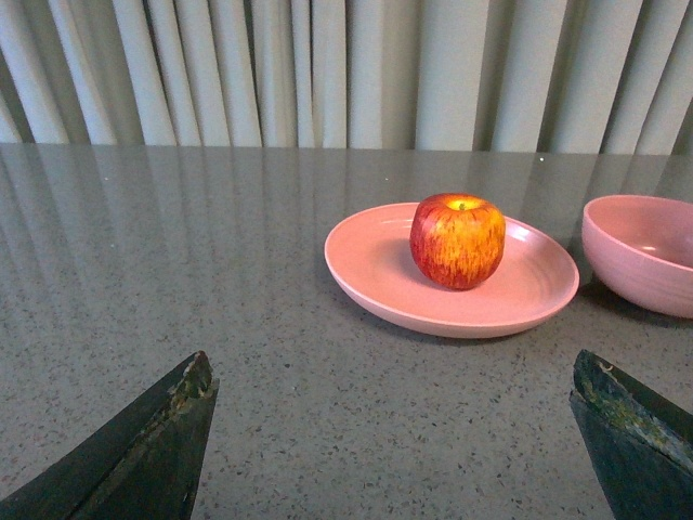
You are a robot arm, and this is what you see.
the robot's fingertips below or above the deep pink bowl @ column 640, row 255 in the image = Below.
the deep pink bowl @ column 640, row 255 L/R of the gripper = Right.
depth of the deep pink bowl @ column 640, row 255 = 273 mm.
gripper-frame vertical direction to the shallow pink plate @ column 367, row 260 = Down.
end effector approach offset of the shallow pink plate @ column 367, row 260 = 246 mm.
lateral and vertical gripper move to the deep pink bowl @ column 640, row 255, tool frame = 179 mm right and 61 mm down.
